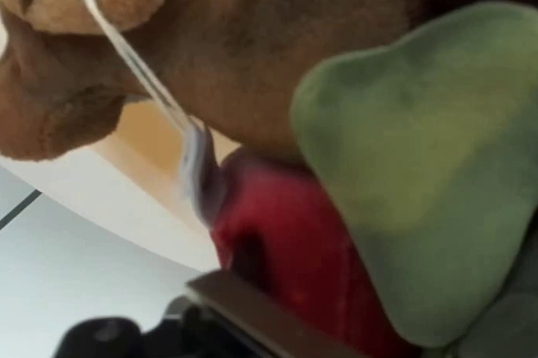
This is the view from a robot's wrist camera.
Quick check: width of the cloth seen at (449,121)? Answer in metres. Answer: 0.047 meters
